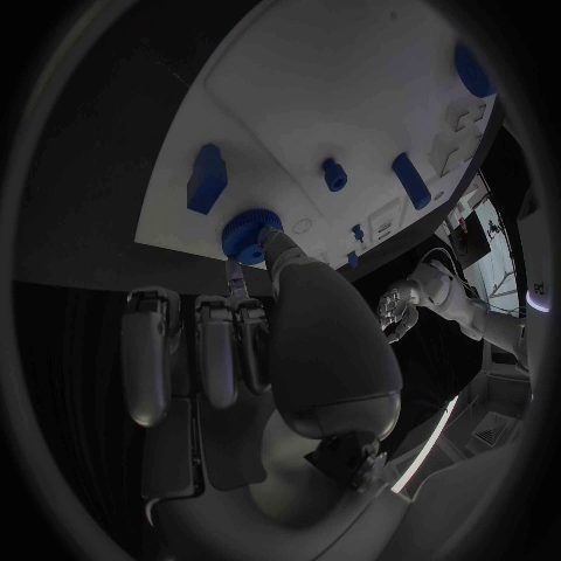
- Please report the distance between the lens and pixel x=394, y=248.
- 421 mm
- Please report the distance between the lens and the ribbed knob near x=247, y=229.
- 125 mm
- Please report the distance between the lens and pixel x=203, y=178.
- 60 mm
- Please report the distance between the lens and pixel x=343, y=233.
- 215 mm
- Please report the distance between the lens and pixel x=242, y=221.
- 121 mm
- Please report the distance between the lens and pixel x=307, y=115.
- 59 mm
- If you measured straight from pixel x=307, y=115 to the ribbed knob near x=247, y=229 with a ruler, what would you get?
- 82 mm
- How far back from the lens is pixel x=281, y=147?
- 73 mm
